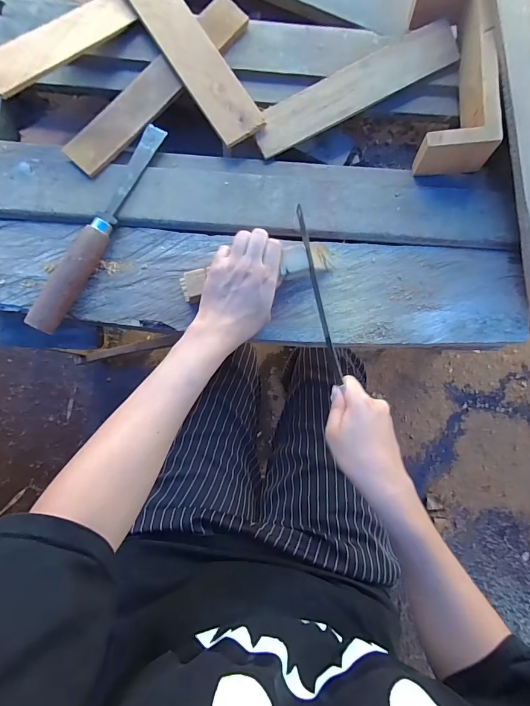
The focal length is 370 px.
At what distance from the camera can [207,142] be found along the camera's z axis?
0.45m

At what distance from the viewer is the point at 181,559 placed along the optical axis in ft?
1.35

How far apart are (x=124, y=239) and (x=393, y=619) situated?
53.7cm

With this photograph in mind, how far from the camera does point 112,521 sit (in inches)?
10.94

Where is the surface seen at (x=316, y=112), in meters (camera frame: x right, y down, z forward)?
(0.061, -0.286, 0.434)

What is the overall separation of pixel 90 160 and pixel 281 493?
473mm

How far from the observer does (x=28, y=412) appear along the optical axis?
1.05 metres

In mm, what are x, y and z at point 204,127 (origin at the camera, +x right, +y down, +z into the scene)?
(-73, -276, 447)

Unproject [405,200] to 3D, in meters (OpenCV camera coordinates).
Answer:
(0.168, -0.182, 0.437)

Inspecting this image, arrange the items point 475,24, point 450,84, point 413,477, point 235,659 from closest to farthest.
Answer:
point 235,659 < point 475,24 < point 450,84 < point 413,477

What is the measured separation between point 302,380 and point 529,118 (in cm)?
41.0

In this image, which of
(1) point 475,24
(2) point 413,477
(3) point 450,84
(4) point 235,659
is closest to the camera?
(4) point 235,659

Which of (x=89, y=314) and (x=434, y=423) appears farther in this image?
(x=434, y=423)

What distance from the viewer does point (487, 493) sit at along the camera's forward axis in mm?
1108

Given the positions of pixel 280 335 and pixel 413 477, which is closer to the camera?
pixel 280 335

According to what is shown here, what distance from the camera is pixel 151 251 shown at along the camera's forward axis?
42.9 cm

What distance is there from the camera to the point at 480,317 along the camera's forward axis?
0.44 metres

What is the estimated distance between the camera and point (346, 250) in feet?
1.44

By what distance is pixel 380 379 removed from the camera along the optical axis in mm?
1104

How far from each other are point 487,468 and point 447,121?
3.328ft

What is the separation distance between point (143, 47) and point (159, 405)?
1.449 feet

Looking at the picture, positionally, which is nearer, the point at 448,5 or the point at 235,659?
the point at 235,659

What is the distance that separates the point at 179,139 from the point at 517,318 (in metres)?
0.47
